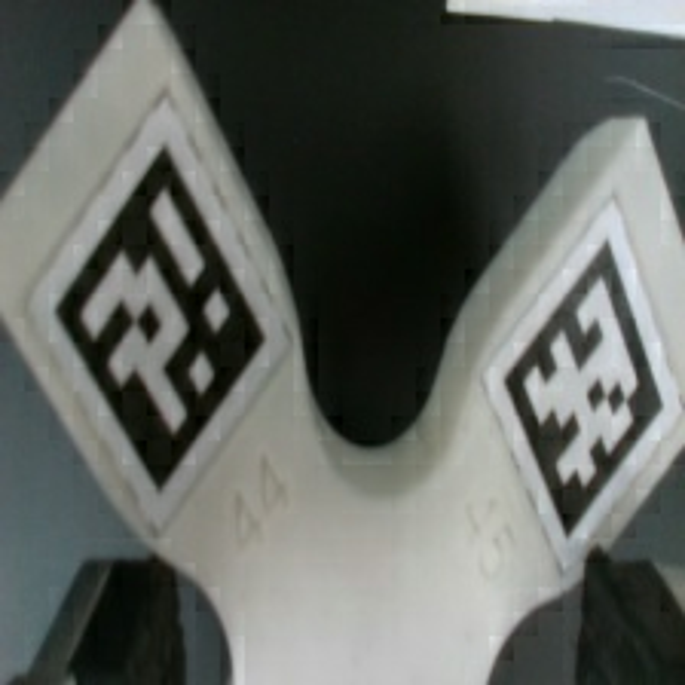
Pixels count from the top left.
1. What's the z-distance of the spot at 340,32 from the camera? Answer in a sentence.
Measured from the camera, the spot at 340,32 is 4.0 inches away.
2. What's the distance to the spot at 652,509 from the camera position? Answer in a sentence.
The spot at 652,509 appears at a camera distance of 4.7 inches.
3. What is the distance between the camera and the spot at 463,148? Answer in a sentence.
From the viewpoint of this photo, the spot at 463,148 is 4.1 inches away.
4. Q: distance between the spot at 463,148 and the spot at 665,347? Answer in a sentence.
distance from the spot at 463,148 to the spot at 665,347 is roughly 1.8 inches
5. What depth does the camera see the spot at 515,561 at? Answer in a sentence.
The range from the camera to the spot at 515,561 is 3.1 inches.
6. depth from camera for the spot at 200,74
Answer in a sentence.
From where the picture was taken, the spot at 200,74 is about 3.9 inches away.
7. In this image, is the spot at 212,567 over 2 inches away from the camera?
Yes.
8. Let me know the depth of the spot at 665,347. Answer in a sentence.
In this image, the depth of the spot at 665,347 is roughly 2.9 inches.
